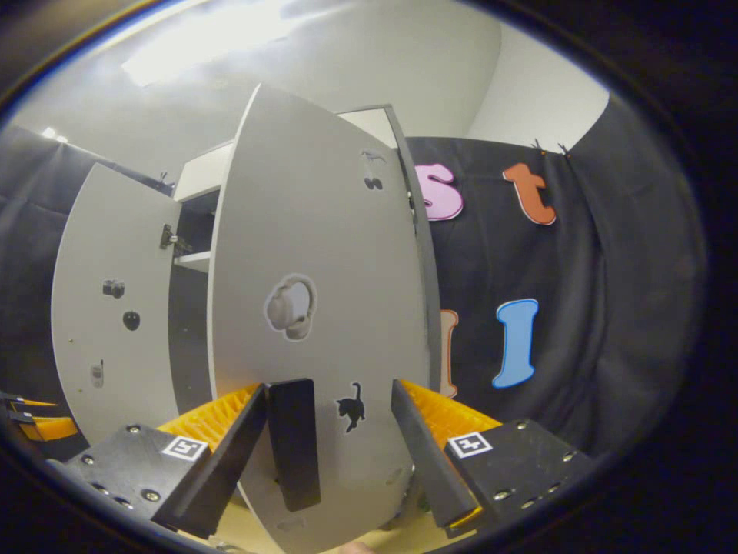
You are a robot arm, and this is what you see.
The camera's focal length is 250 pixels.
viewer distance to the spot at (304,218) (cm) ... 19
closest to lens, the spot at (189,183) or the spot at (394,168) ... spot at (394,168)
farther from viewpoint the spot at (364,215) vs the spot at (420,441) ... spot at (364,215)
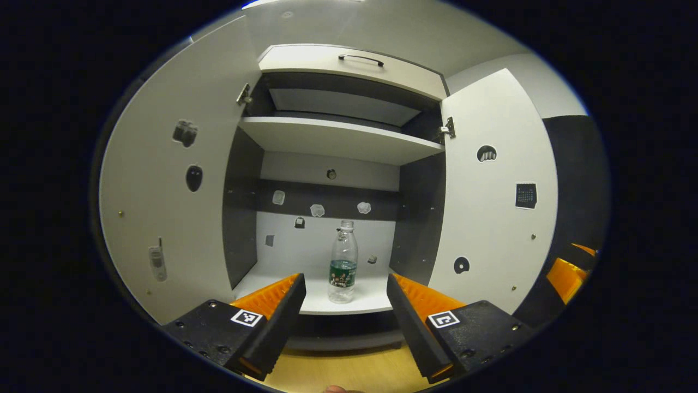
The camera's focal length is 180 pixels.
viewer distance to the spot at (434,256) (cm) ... 36
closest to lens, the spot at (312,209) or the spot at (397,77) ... spot at (397,77)
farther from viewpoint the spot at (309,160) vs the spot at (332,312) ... spot at (309,160)
